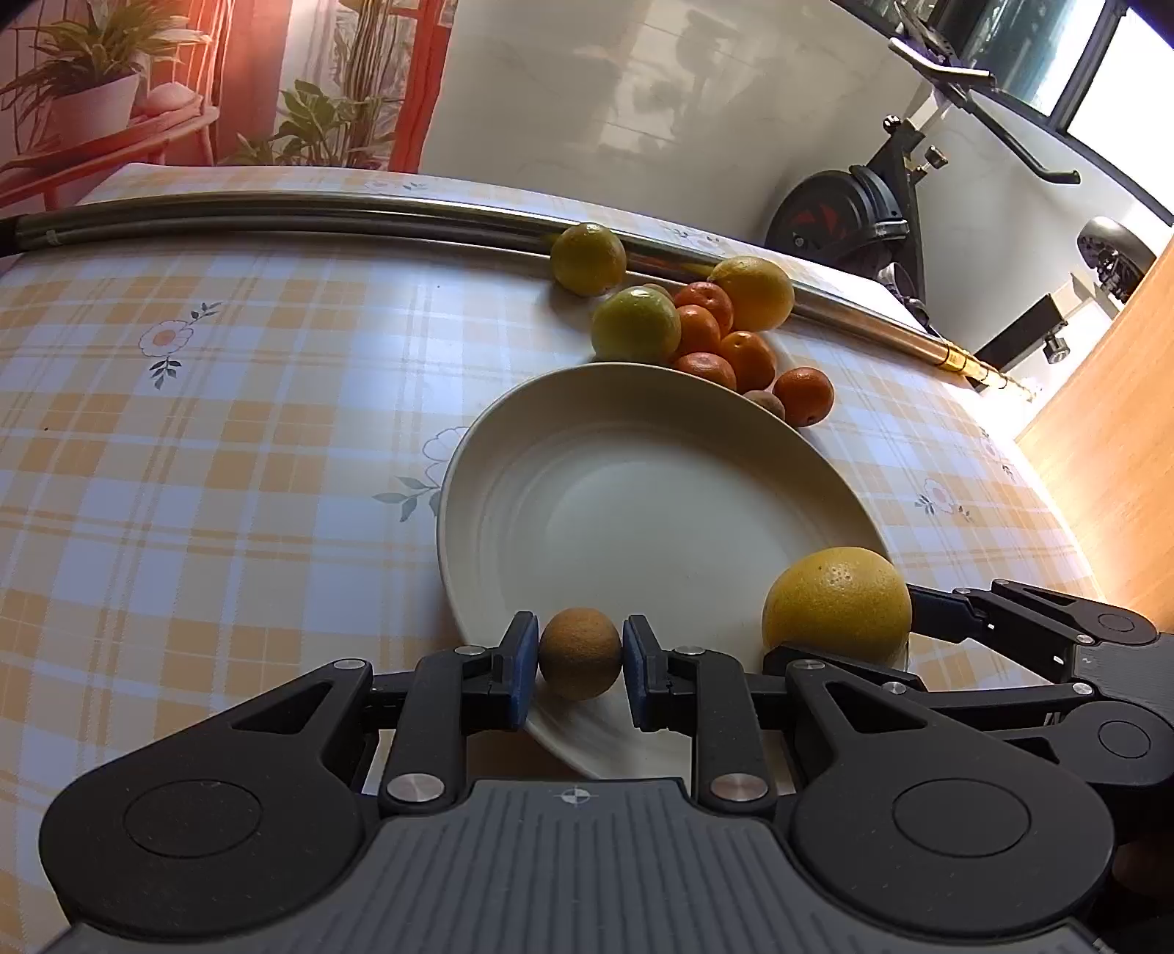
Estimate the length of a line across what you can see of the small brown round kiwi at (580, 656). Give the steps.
Actual span ≈ 2.6 cm
Opposite edges: (580, 607), (580, 701)
Span in the image = 701 - 607 = 94 px
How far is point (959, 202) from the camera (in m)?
1.020
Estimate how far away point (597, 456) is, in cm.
24.0
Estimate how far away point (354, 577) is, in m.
0.177
